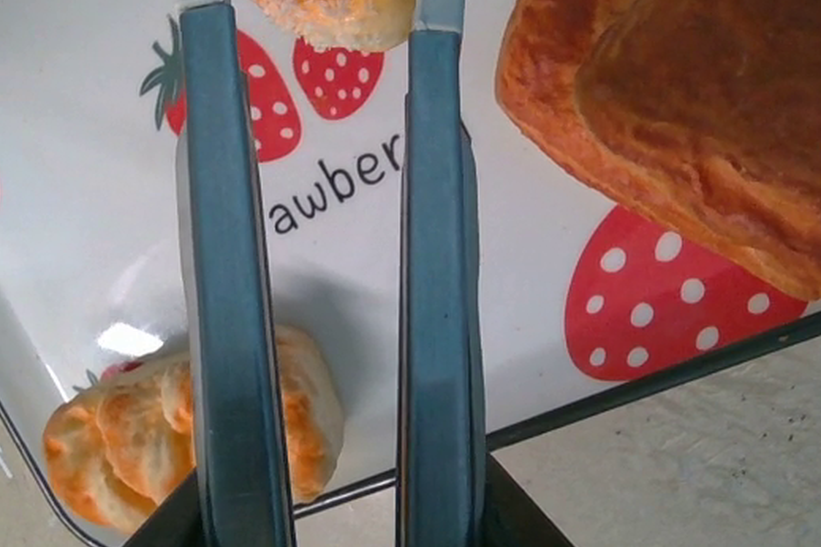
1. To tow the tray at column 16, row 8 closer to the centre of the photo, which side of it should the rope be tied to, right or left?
right
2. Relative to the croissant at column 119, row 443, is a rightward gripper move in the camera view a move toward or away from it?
away from
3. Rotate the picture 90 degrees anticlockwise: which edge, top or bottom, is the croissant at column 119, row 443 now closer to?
bottom
